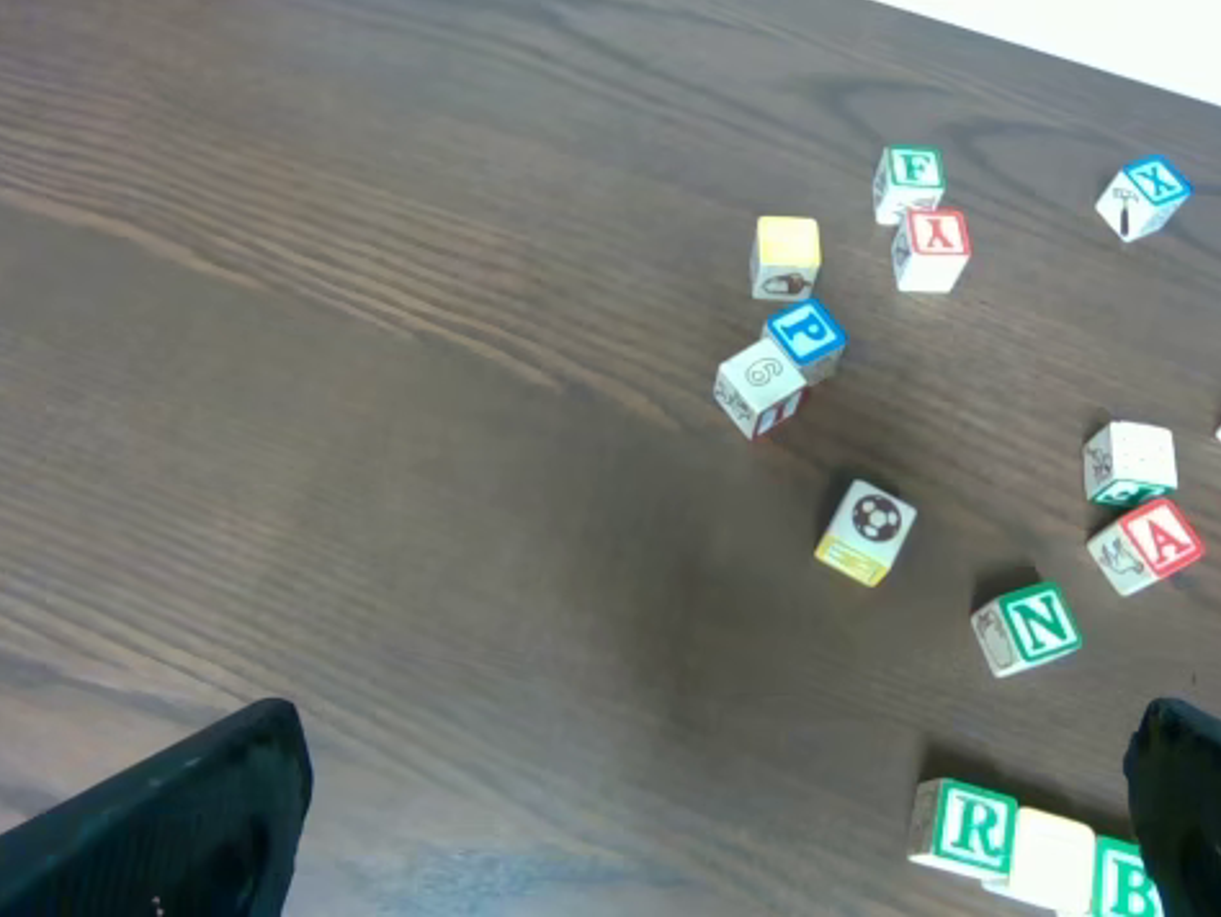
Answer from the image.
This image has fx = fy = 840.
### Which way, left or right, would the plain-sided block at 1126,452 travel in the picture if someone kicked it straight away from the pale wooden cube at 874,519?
Right.

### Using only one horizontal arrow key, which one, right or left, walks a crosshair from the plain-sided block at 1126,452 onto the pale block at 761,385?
Left.

